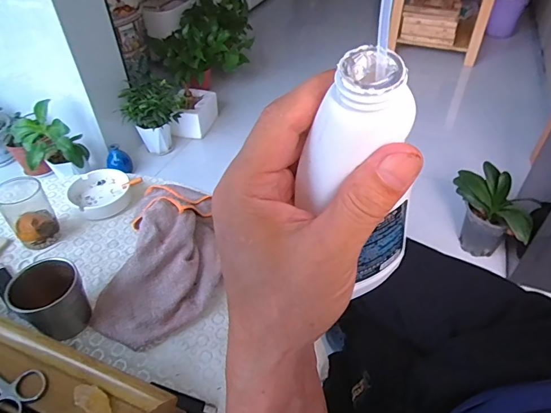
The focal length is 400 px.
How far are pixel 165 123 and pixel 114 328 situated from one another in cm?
136.7

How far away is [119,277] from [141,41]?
5.761 ft

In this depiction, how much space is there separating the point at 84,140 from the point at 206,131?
0.538 metres

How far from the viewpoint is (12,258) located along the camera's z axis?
0.543m

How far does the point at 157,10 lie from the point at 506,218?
2065 mm

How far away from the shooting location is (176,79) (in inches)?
80.77

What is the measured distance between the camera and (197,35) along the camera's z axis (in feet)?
6.402

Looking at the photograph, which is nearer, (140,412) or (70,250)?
(140,412)

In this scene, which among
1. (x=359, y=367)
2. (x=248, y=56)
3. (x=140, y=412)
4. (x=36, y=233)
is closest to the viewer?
(x=140, y=412)

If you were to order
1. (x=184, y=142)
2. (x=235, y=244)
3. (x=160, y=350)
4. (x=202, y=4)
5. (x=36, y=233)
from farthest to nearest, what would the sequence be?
(x=202, y=4)
(x=184, y=142)
(x=36, y=233)
(x=160, y=350)
(x=235, y=244)

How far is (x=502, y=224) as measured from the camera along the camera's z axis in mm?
1210

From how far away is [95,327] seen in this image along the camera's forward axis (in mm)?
447

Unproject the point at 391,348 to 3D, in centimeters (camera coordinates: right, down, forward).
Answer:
(15.9, 19.5, 54.4)

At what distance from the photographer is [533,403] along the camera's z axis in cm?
42.5

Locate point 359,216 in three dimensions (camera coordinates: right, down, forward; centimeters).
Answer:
(3.5, 0.4, 16.5)

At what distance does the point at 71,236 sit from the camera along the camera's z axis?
1.873 feet

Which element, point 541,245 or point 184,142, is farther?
point 184,142

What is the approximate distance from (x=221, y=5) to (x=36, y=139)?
1.336 meters

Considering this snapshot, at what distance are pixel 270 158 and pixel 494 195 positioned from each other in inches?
49.20

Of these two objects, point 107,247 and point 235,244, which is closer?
point 235,244

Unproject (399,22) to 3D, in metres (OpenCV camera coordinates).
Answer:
(0.730, -1.081, 2.327)

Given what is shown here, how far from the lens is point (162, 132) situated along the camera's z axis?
1.749m

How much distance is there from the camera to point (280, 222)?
0.586 ft
